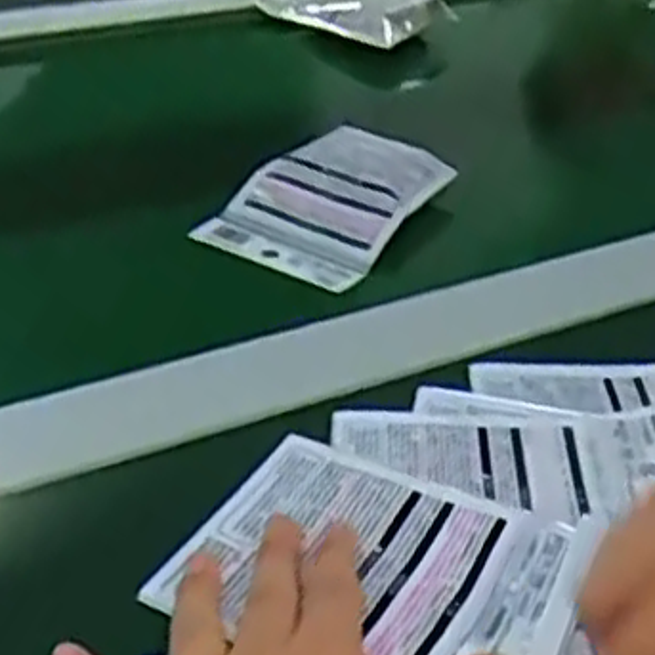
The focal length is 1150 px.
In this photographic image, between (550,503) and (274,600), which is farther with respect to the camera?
(550,503)

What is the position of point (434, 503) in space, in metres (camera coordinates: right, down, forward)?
(0.040, 0.066, 0.430)

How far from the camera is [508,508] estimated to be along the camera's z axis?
16.57 inches

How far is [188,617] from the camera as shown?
38.1 centimetres

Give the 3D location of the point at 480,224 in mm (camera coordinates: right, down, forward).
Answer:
(149, -100, 1117)

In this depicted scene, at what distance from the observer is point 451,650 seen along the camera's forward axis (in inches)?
15.00

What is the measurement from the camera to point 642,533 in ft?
1.086

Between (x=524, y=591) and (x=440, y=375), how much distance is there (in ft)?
0.423

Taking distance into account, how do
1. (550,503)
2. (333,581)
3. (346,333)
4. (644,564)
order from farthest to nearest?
(346,333), (550,503), (333,581), (644,564)

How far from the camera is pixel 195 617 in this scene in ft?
1.247

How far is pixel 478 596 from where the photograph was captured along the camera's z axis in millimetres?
397

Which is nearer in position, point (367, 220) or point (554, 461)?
point (554, 461)

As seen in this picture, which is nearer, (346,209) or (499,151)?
(346,209)

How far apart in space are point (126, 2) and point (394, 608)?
62.3 cm

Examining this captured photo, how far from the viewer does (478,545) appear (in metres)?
0.414

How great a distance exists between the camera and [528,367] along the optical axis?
19.78 inches

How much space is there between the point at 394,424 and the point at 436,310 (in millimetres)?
103

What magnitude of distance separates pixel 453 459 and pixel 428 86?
19.64 inches

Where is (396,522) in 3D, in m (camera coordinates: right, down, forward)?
(0.026, 0.073, 0.429)

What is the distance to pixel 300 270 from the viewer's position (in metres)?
0.600

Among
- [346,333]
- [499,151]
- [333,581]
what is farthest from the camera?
[499,151]

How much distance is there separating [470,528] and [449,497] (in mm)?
15

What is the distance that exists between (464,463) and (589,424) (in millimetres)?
59
